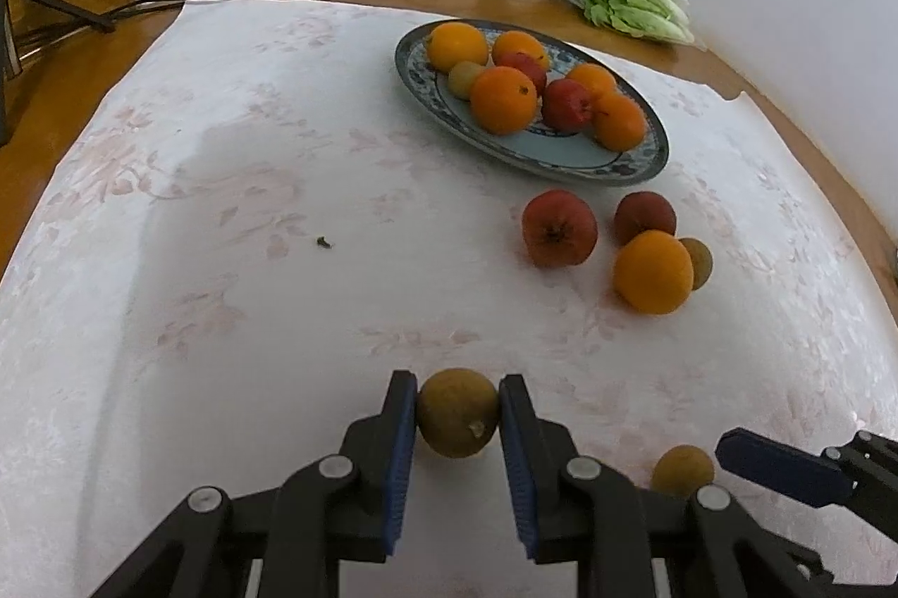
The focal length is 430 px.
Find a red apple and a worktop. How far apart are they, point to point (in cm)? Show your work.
Red apple: at (558, 228), depth ≈ 15.9 cm
Worktop: at (224, 251), depth ≈ 14.5 cm
Offset across the image ≈ 12.5 cm
Depth offset = 15.9 − 14.5 = 1.4 cm
Straight-line distance = √(offset across the image² + depth offset²) = √(12.5² + 1.4²) = 12.6 cm
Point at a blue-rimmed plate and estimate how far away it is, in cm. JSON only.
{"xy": [640, 163], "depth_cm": 22.8}
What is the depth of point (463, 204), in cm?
18.8
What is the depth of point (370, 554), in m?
0.07
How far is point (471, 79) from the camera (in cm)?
21.6
